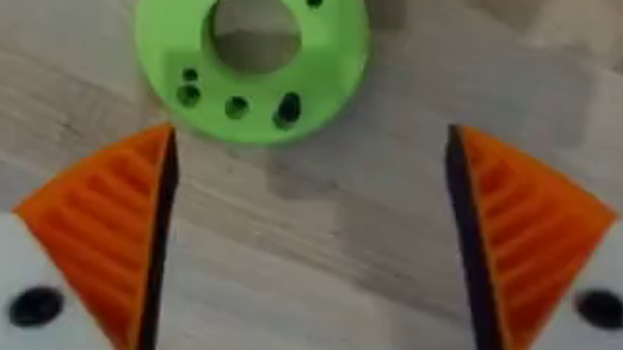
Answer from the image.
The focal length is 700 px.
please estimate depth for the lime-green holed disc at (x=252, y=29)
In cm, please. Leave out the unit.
27.7
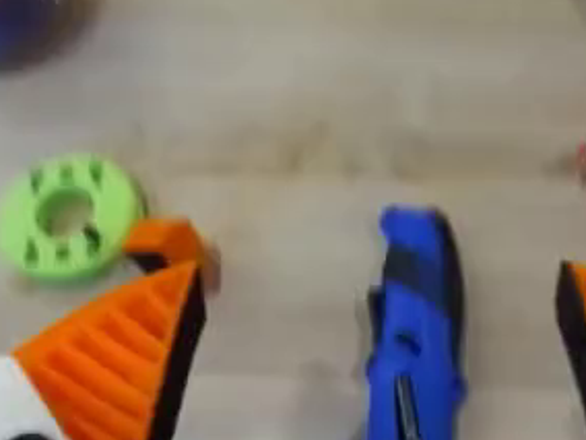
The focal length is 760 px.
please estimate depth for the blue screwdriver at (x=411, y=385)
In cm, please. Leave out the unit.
39.3
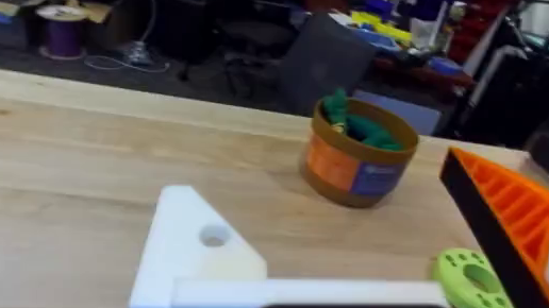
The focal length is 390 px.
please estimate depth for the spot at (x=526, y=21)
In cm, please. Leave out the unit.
278.5
